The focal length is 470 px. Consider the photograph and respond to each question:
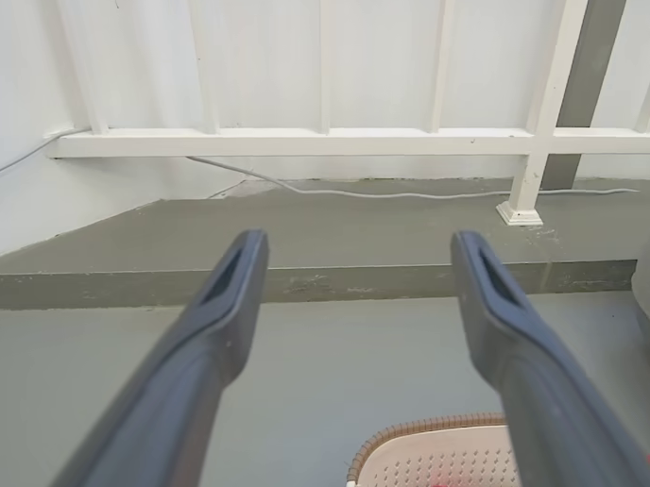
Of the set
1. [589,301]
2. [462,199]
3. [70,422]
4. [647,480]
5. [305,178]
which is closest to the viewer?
[647,480]

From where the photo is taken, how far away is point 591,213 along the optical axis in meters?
0.939

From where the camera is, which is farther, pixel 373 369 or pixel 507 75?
pixel 507 75

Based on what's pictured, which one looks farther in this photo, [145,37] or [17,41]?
[145,37]

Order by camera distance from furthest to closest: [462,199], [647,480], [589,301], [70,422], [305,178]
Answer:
[305,178] > [462,199] > [589,301] > [70,422] > [647,480]

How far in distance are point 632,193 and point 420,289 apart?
0.607 meters

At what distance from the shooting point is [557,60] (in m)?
0.738

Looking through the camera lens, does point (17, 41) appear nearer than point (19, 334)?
Yes

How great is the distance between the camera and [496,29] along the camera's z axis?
0.943 m

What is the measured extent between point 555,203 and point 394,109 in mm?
413

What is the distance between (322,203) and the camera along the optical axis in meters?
0.981

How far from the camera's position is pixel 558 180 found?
106.8cm

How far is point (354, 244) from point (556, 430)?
2.584 feet

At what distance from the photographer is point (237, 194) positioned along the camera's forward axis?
1.016 meters

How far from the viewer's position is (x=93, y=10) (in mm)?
742

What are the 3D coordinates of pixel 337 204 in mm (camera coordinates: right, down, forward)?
(28, -85, 976)

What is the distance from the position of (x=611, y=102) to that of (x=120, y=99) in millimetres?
1076

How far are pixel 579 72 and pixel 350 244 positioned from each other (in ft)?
2.046

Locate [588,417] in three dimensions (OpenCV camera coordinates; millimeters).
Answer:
(36, 24, 62)

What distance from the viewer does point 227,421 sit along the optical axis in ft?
2.091

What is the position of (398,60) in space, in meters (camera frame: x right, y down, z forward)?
(0.159, -0.400, 0.976)

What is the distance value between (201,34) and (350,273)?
0.454 meters

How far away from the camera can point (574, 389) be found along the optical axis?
2.57 inches
